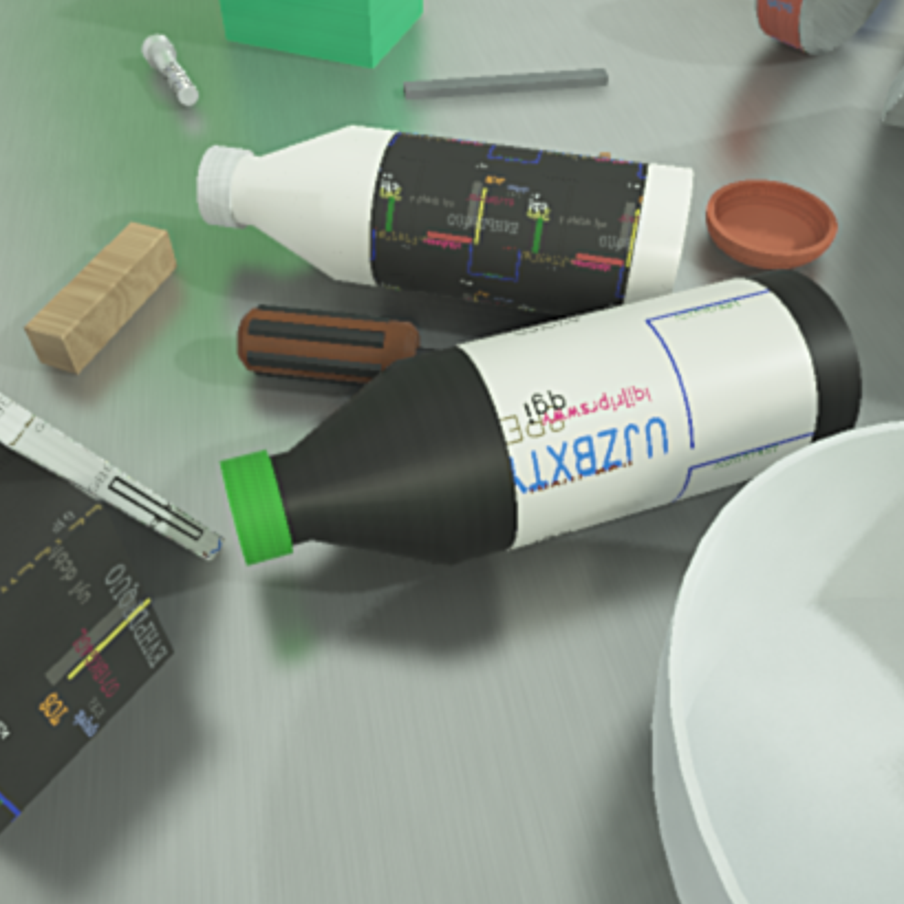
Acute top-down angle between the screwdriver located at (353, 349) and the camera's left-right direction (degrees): 8
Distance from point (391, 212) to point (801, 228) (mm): 180
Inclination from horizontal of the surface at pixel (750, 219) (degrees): 0
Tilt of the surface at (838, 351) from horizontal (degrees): 37
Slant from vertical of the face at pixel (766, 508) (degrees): 4
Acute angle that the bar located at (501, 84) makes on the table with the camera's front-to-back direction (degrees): 81
